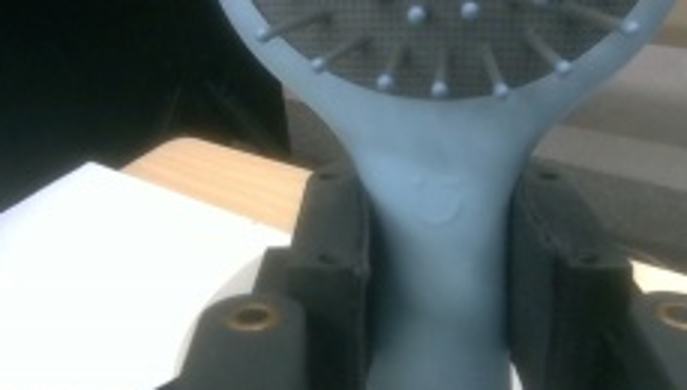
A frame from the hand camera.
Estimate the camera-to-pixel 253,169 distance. I'd estimate 58.4 cm.
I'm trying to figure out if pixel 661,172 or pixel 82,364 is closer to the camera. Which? That would be pixel 82,364.
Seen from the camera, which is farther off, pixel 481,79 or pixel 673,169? Pixel 673,169 is more distant.
